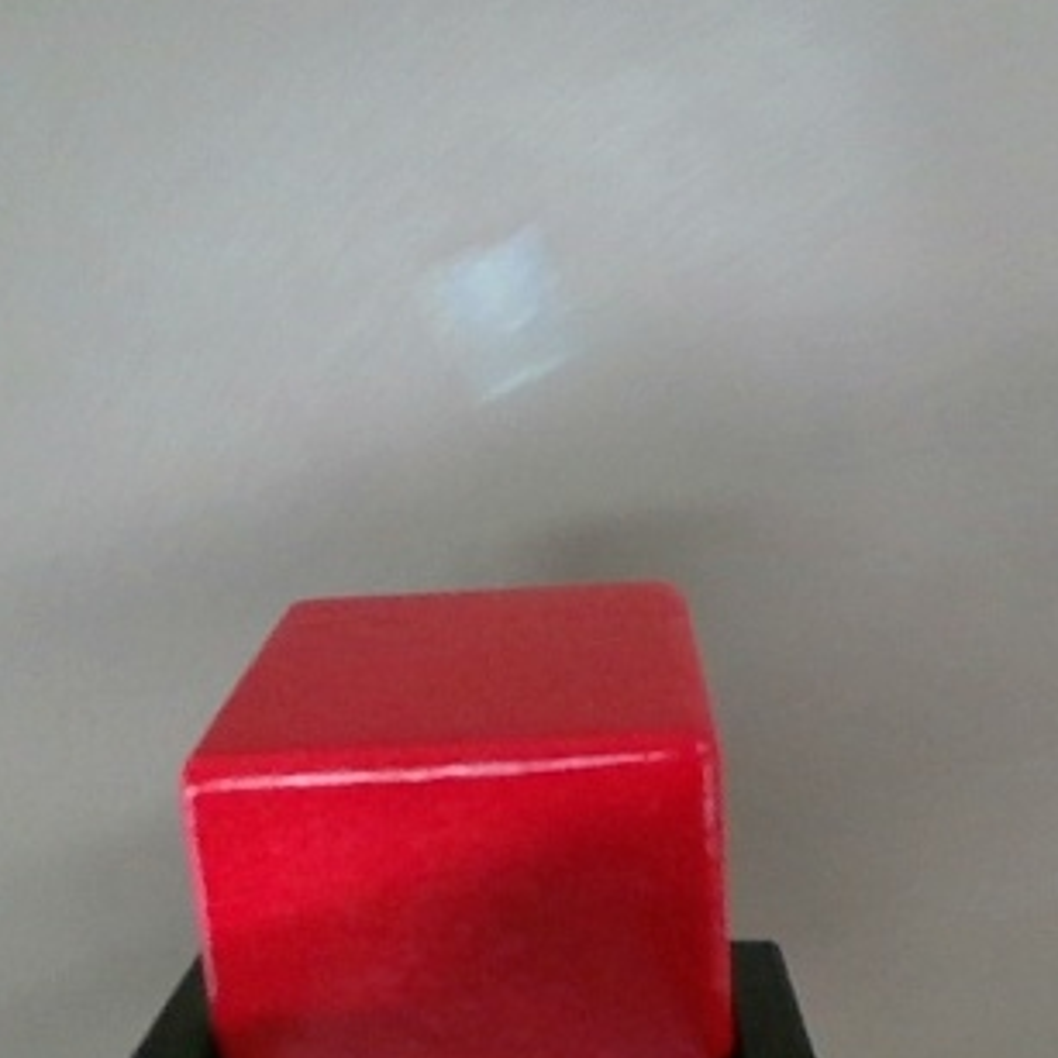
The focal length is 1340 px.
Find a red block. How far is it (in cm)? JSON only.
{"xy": [453, 794], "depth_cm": 12.4}
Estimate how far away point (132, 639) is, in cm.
29.2
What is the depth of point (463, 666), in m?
0.15
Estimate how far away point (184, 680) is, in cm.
29.3
